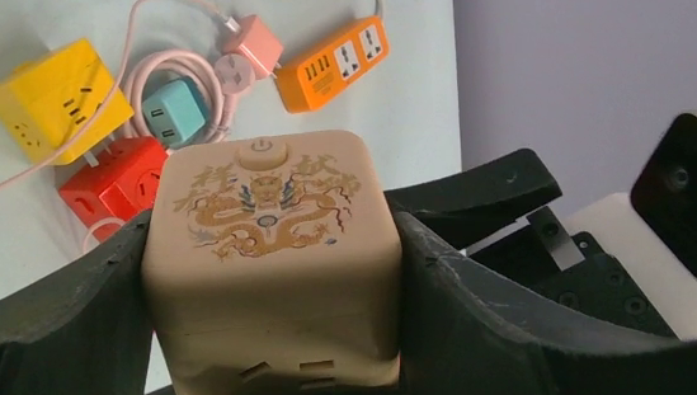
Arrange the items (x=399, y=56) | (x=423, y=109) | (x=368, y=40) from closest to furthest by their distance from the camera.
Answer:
1. (x=368, y=40)
2. (x=399, y=56)
3. (x=423, y=109)

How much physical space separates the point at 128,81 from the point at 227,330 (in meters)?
0.327

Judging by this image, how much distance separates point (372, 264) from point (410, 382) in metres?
0.039

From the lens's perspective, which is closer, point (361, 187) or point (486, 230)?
point (361, 187)

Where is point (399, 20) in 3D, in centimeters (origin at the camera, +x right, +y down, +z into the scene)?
(6.4, -22.6, 69.6)

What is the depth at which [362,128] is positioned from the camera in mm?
640

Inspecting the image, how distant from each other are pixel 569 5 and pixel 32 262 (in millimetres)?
711

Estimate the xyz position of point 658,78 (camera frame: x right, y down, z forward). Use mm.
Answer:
(375, -147, 701)

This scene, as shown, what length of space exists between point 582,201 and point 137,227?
29.31 inches

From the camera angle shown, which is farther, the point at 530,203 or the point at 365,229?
the point at 530,203

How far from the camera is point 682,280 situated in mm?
183

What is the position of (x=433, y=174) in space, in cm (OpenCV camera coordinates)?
(11.4, -3.2, 76.6)

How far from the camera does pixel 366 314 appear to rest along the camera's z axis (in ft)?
0.399

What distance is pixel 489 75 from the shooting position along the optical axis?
32.63 inches

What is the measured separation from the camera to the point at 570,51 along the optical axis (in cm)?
75.7

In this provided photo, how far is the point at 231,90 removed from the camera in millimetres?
454

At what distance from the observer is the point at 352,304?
0.391 feet

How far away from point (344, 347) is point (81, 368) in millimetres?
58

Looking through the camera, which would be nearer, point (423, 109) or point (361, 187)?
point (361, 187)

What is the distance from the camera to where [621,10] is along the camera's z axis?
0.713m

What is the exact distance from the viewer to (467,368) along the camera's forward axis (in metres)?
0.096

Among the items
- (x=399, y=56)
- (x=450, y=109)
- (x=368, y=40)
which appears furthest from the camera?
(x=450, y=109)

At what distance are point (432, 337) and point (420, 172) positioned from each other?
0.634 m
